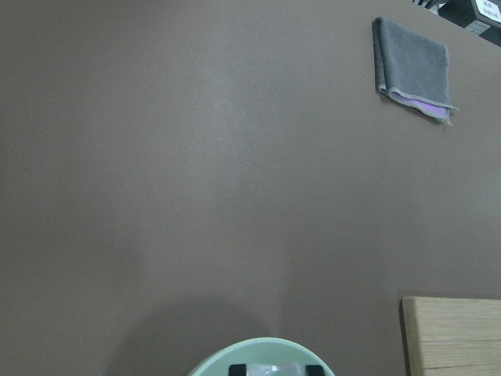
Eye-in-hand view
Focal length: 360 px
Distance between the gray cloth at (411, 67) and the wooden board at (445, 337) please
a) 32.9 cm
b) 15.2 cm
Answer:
a
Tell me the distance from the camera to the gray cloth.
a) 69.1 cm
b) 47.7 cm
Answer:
b
